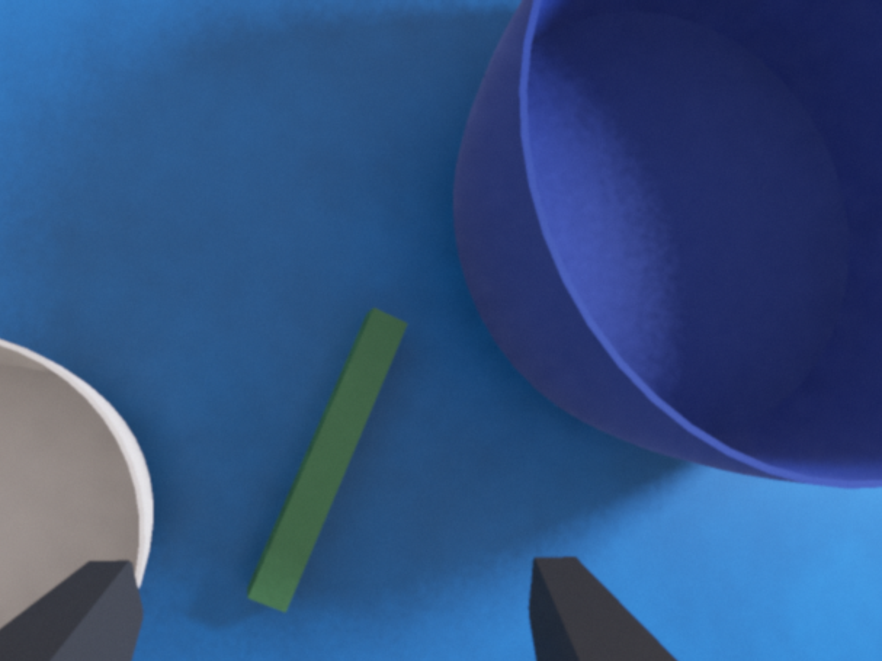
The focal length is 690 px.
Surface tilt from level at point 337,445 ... 0°
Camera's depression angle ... 71°
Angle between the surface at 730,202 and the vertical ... 90°
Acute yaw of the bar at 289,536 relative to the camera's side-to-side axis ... 67°
